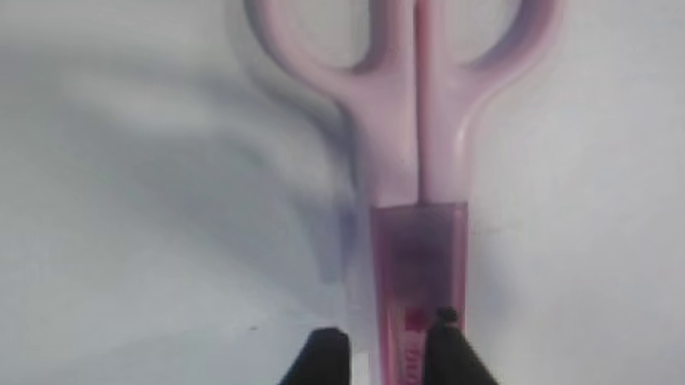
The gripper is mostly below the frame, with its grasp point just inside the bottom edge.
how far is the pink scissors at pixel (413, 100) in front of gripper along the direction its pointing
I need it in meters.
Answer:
0.028
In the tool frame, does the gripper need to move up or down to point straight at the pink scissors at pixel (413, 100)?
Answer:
up
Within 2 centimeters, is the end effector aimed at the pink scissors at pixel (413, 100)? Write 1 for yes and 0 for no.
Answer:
0
